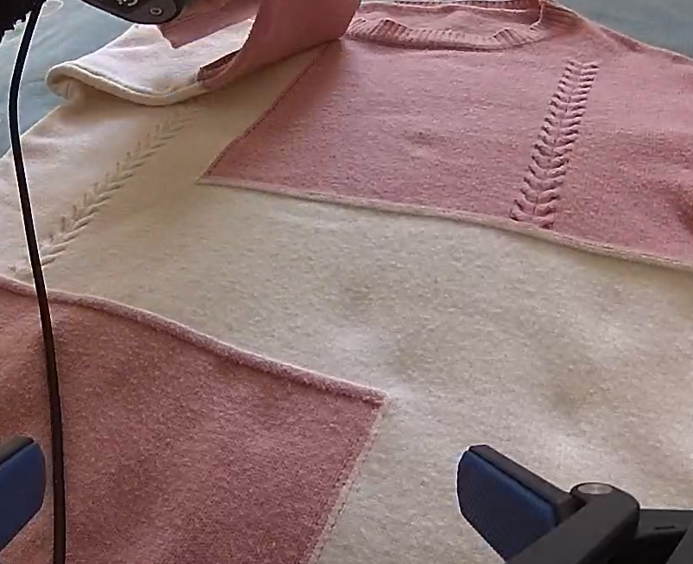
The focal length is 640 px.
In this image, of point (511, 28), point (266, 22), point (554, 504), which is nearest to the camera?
point (554, 504)

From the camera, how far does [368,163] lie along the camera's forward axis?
33.9 centimetres

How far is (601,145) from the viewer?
332 mm

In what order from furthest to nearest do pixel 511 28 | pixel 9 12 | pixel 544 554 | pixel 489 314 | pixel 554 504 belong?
pixel 511 28 → pixel 489 314 → pixel 9 12 → pixel 554 504 → pixel 544 554

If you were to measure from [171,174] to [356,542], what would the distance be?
0.236 meters

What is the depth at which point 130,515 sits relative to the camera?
0.681 feet

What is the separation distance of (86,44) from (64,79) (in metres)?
0.106

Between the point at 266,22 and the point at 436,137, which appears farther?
the point at 266,22

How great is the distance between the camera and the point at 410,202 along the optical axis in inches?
12.21

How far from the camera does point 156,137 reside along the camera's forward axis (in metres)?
0.385

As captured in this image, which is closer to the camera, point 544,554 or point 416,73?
point 544,554

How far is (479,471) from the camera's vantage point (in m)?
0.125

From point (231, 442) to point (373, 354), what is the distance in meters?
0.065

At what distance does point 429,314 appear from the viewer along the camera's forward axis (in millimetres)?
262

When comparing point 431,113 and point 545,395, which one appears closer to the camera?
point 545,395

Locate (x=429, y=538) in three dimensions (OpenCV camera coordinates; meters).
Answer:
(0.028, 0.081, 0.193)

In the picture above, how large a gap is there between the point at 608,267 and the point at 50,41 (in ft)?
1.747

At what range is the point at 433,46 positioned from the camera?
1.461 ft

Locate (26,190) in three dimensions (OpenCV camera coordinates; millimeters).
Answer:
(-188, -56, 346)

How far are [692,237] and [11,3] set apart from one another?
30.4 cm

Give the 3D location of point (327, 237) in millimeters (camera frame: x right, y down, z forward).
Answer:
(-9, -21, 298)

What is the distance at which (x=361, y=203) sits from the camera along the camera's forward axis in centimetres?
31.3

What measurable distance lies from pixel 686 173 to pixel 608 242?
3.06 inches
